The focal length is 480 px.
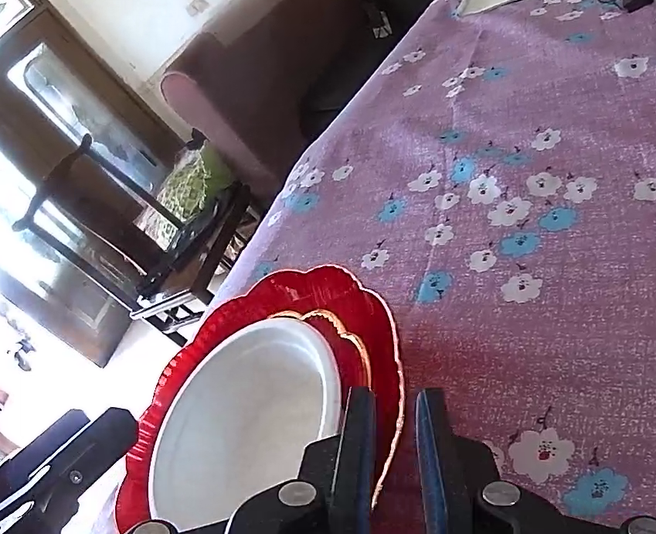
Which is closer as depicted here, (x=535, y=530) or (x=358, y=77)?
(x=535, y=530)

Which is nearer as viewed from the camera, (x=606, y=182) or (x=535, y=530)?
(x=535, y=530)

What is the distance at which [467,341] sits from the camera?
0.218m

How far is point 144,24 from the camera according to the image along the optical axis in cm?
260.4

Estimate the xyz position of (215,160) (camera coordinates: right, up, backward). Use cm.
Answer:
(-37.8, 34.9, -151.6)

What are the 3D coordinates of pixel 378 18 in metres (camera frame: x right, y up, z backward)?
(0.159, 0.899, -1.550)

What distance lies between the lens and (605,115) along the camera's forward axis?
25.6 cm

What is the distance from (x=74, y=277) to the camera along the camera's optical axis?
9.352 feet

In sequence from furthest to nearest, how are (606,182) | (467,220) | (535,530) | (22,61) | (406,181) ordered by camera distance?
1. (22,61)
2. (406,181)
3. (467,220)
4. (606,182)
5. (535,530)

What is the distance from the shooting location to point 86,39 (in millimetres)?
2859

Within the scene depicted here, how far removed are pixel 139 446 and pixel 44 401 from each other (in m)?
3.225

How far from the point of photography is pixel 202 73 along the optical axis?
1.261 meters

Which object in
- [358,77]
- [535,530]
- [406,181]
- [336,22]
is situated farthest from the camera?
[336,22]

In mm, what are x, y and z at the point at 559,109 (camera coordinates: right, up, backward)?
(158, 112, -290)

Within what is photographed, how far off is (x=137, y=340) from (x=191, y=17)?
192.5cm

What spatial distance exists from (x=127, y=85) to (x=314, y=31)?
2.198 metres

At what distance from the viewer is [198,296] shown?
1.304m

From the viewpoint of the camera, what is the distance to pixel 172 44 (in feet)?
8.754

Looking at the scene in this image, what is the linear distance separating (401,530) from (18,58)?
3.579 meters

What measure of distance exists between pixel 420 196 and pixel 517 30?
235 millimetres

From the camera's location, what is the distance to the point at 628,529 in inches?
2.25

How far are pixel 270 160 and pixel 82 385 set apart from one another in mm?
2348

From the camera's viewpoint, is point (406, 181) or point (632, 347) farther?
point (406, 181)
